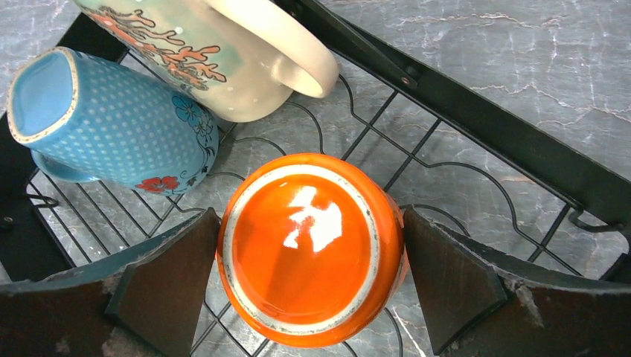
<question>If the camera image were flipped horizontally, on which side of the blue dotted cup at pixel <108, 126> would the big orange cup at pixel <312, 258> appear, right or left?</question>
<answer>left</answer>
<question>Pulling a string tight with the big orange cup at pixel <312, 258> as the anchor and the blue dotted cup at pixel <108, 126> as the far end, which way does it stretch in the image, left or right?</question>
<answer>left</answer>
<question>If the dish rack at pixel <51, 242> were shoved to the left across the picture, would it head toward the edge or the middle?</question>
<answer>the edge</answer>
